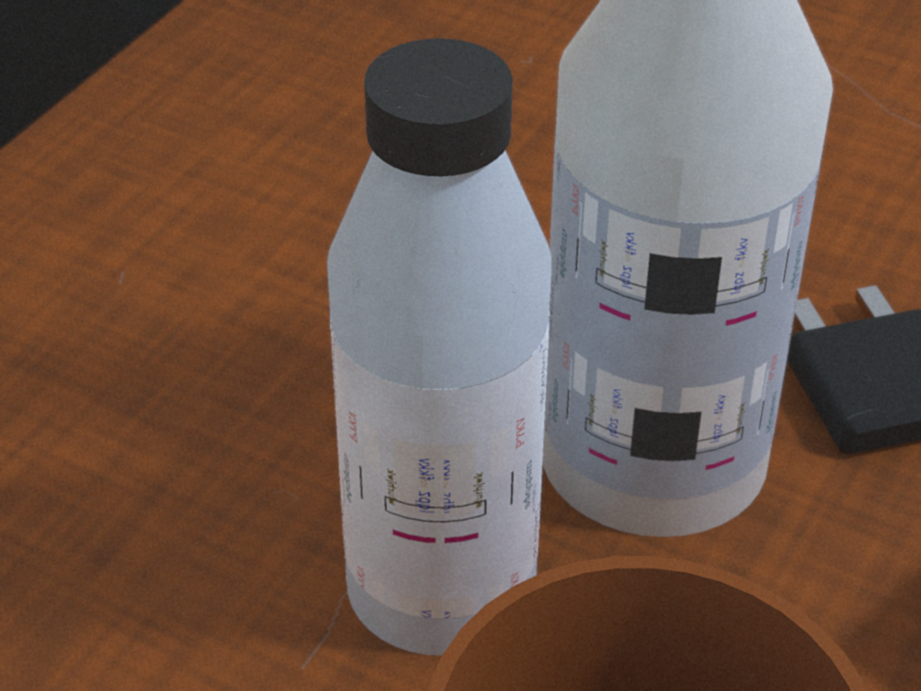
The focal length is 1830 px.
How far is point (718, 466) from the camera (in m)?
0.473
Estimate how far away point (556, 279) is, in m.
0.456
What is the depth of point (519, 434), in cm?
41.6
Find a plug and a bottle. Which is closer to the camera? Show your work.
Plug: pixel (862, 372), depth ≈ 51.5 cm
Bottle: pixel (438, 349), depth ≈ 38.7 cm
Comparison: 38.7 < 51.5
Closer to the camera: bottle
